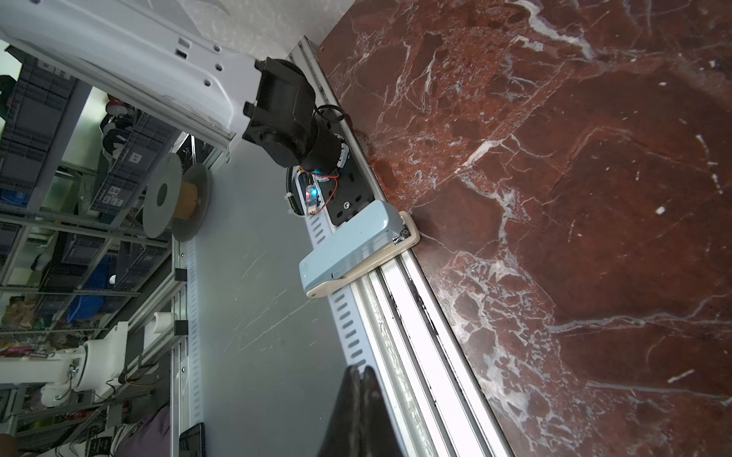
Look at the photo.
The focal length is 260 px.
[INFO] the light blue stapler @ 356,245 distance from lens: 10.4 inches
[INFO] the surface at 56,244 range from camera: 94.3 inches
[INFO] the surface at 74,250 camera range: 89.4 inches
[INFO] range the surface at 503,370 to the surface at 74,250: 130.9 inches
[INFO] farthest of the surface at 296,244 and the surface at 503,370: The surface at 296,244
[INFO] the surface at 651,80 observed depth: 8.2 inches
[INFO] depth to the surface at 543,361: 8.2 inches
